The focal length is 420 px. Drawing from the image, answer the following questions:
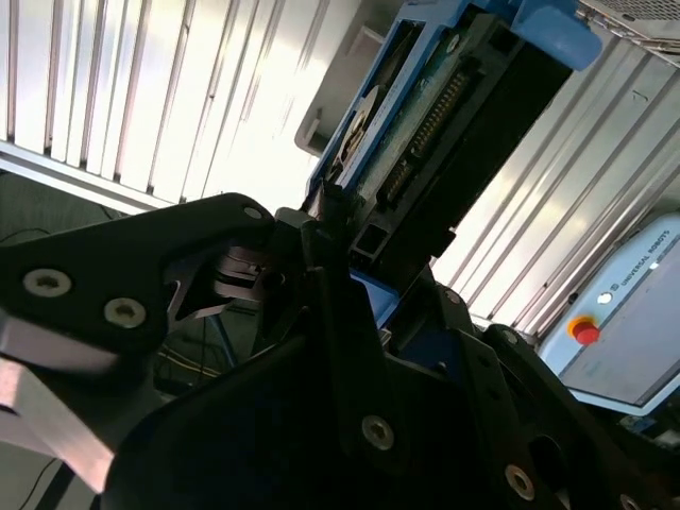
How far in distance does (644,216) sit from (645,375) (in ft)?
0.834

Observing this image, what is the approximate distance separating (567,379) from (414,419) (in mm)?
634

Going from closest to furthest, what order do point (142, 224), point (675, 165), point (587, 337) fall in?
point (142, 224)
point (675, 165)
point (587, 337)

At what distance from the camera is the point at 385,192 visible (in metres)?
0.117

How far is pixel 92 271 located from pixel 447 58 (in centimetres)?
9.7

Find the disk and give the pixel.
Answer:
(447, 116)

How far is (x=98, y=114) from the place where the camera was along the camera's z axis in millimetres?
462

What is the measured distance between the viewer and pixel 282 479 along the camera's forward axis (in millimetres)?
60

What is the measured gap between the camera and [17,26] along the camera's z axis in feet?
1.377

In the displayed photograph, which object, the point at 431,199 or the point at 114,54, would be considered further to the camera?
the point at 114,54

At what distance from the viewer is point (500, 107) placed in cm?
10.0

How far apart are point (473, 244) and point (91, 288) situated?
514mm

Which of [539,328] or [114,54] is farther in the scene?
[539,328]

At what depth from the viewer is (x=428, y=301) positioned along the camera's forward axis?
0.411 ft

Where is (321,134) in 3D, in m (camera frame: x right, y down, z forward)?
(-0.018, -0.129, 0.459)

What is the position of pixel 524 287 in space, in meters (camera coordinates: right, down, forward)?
(0.251, 0.046, 0.567)

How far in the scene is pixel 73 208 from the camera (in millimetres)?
1434

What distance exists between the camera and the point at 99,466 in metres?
0.062
